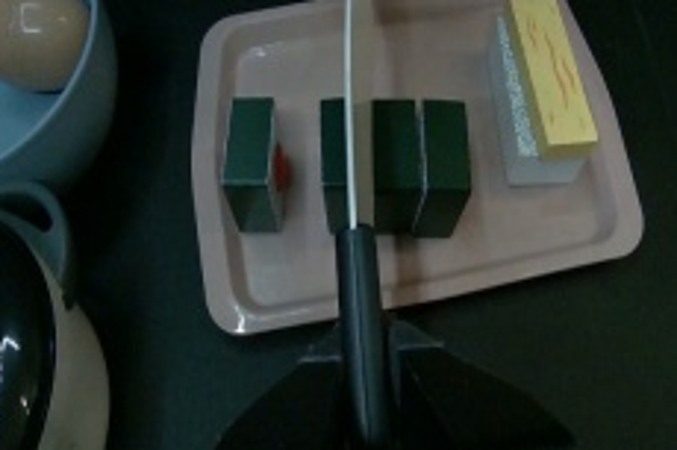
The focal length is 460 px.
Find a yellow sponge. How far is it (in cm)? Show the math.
Pixel: (557, 107)
Edges: (525, 80), (576, 65)
Apparent size = sqrt((576 - 525)^2 + (80 - 65)^2) = 53 px
Physical size: about 2.7 cm
Distance from the camera = focal length * physical size / apparent size = 460 * 2.7 / 53 = 23.4 cm
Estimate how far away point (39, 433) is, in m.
0.15
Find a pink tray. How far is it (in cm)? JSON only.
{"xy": [440, 36], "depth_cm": 27.9}
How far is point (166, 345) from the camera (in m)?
0.22
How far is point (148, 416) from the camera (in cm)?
21.0
